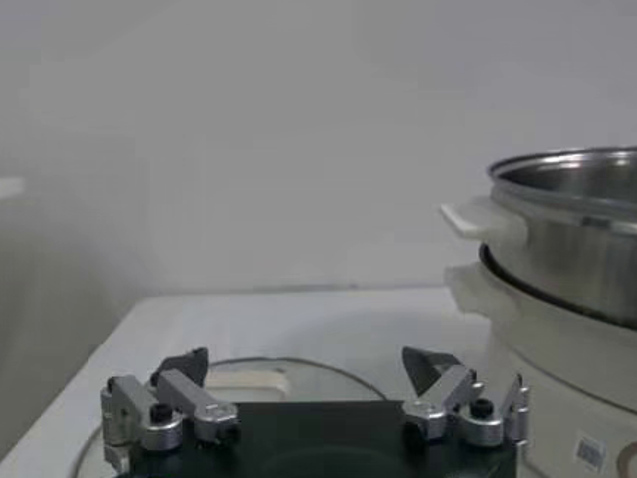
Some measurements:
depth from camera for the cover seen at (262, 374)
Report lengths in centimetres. ~51.0 cm
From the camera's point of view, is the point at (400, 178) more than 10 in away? yes
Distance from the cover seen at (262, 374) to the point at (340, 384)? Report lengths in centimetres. ~8.4 cm
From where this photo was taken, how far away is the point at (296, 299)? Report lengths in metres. ~0.711 m
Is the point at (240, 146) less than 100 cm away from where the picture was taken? yes
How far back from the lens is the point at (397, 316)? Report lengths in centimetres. ~64.2 cm
